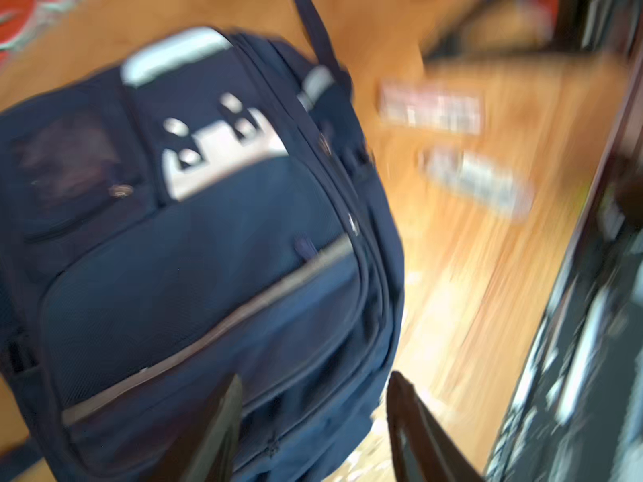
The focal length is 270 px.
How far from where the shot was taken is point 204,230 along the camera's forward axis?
0.708 feet

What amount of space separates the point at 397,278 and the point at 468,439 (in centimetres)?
19.3

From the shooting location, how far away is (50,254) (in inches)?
8.73

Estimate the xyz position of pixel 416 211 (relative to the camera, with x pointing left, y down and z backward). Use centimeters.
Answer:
(-11.7, -3.5, -34.0)

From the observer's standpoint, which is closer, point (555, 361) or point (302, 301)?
point (302, 301)

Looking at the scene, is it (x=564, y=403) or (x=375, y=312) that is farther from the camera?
(x=564, y=403)

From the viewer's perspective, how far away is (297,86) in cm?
29.7

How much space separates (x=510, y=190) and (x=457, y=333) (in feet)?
0.617

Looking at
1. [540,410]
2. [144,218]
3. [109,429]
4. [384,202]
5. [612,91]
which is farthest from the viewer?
[612,91]

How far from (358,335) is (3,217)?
32.8 centimetres

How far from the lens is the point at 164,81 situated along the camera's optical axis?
10.76 inches

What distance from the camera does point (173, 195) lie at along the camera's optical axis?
9.20 inches

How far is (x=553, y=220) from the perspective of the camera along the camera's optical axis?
35.6 centimetres

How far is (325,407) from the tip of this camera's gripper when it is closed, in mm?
103

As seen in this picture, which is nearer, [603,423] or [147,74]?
[147,74]

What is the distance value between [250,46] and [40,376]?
13.60 inches

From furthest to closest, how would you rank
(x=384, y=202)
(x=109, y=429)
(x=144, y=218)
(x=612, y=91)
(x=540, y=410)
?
(x=612, y=91), (x=540, y=410), (x=384, y=202), (x=144, y=218), (x=109, y=429)

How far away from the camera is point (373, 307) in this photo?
0.677ft

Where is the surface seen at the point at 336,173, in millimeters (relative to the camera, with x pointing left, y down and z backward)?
(-13, -58, -248)

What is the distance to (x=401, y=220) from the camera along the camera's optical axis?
336mm

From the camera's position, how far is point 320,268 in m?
0.202

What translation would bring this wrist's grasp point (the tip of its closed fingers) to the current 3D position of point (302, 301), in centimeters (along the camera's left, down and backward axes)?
(1.0, -0.8, -10.1)

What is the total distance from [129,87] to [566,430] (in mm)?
575

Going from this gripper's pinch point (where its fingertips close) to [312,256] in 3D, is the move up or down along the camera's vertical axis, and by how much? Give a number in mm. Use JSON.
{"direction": "up", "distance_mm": 37}

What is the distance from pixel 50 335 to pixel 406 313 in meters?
0.325

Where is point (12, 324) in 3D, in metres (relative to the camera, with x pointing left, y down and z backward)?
(0.258, 0.065, -0.218)

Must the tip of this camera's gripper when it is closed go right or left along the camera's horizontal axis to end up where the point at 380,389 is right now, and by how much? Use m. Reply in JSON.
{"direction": "right", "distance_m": 0.054}
